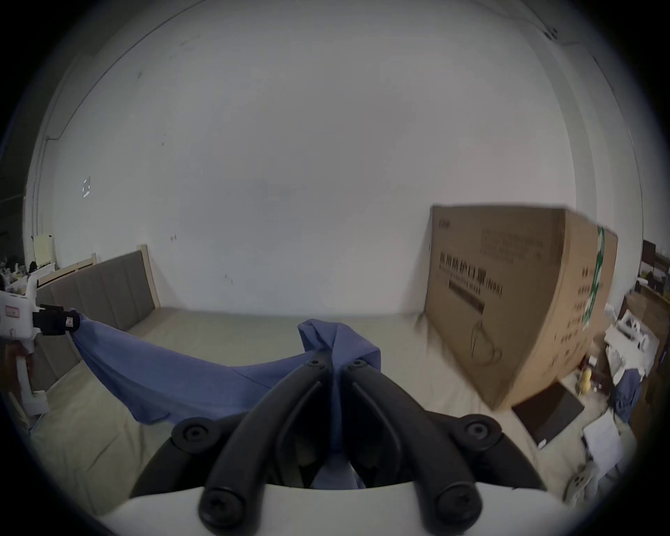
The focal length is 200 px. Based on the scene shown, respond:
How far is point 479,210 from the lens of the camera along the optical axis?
45.4 cm

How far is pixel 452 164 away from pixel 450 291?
556mm

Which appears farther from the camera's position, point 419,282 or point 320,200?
point 419,282

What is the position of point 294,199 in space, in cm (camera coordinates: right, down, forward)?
(-16.3, -28.3, 77.0)

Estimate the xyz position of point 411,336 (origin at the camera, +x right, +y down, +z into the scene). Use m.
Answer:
(0.290, 0.258, 0.692)

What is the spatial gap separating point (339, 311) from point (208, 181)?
86.5 centimetres

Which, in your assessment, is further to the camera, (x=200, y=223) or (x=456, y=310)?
(x=200, y=223)

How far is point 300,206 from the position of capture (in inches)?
30.62

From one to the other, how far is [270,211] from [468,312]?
0.82m

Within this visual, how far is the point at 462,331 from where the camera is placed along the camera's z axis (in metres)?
0.54

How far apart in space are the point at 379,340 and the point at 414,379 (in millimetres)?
216

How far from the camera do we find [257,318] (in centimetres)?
84.6

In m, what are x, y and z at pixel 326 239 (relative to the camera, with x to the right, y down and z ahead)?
(-0.036, -0.120, 0.813)

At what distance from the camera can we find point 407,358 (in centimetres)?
57.3

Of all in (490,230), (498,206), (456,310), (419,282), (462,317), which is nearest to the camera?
(498,206)

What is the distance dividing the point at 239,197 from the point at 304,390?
87.9 cm

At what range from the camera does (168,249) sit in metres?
0.83

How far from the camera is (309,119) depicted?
674 mm

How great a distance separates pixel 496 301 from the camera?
15.24 inches

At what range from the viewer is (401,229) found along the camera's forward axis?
0.80 meters

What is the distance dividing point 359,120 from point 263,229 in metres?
0.62

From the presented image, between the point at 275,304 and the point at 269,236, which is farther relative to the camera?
the point at 275,304

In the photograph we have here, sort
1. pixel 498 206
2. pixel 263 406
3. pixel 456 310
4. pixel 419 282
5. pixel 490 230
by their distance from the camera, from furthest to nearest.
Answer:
pixel 419 282 > pixel 456 310 > pixel 490 230 > pixel 498 206 > pixel 263 406
